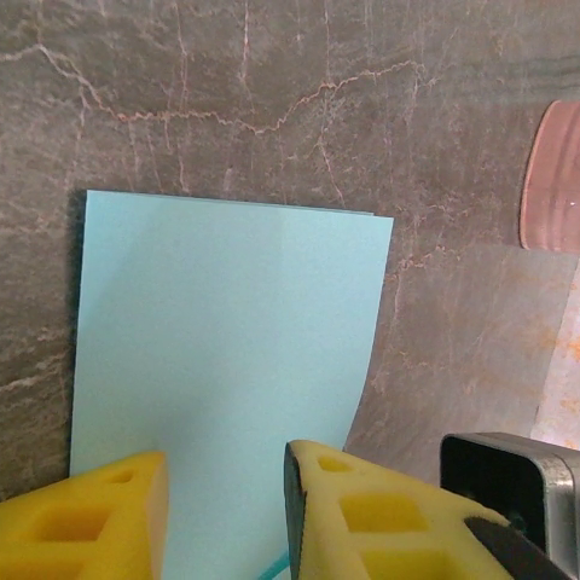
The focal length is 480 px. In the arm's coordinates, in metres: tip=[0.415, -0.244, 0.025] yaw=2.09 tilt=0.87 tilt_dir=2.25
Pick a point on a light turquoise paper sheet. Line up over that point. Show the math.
Light turquoise paper sheet: at (226, 319)
Going straight down, the gripper lands at: (191, 444)
Offset right in the image: about 0.011 m
Offset up in the image: about 0.025 m
Image right, in the arm's axes = (cos(yaw), sin(yaw)) = (cos(2.09), sin(2.09)) = (-0.496, 0.868)
Image up, in the arm's axes = (-sin(yaw), cos(yaw)) = (-0.868, -0.496)
Move = offset right * image right + offset up * image up = 0.011 * (-0.496, 0.868) + 0.025 * (-0.868, -0.496) = (-0.027, -0.003) m
Goal = tip + move = (0.415, -0.244) + (-0.027, -0.003) = (0.388, -0.247) m
Length of the move = sqrt((-0.027)^2 + (-0.003)^2) = 0.027 m
Lined up before moving (within 0.02 m)? 0.027 >= 0.02, so no
